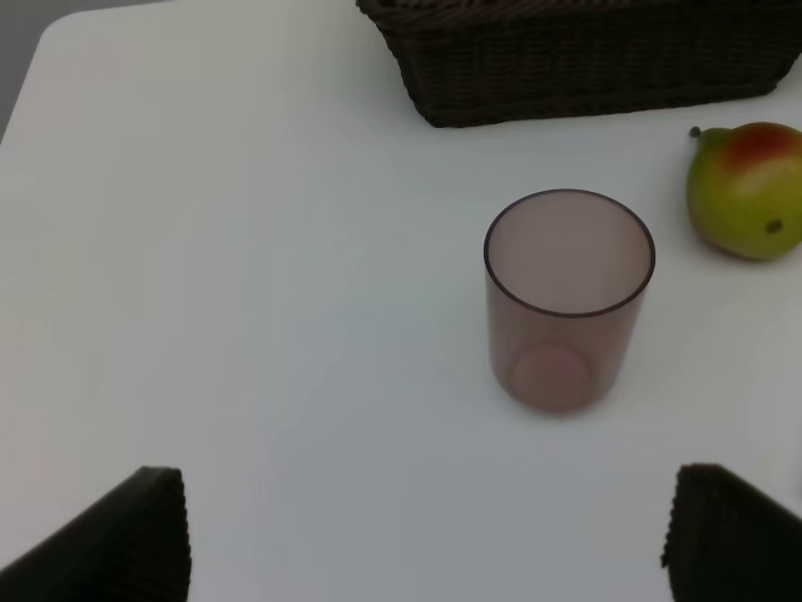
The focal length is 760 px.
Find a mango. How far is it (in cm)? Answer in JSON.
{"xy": [748, 190], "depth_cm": 35.5}
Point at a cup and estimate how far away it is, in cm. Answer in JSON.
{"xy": [570, 299], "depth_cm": 34.0}
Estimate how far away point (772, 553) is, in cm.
9.3
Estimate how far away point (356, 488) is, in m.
0.344
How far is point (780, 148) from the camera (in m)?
0.354
